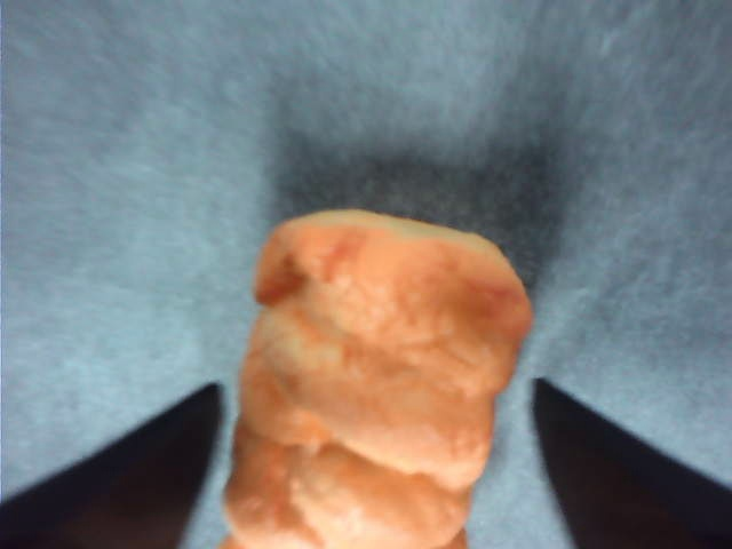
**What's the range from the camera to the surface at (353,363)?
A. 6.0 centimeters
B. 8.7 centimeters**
B.

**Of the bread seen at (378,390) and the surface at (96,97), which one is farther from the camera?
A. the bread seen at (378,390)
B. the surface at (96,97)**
B.

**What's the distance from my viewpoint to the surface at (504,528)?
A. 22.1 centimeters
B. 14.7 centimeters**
B.

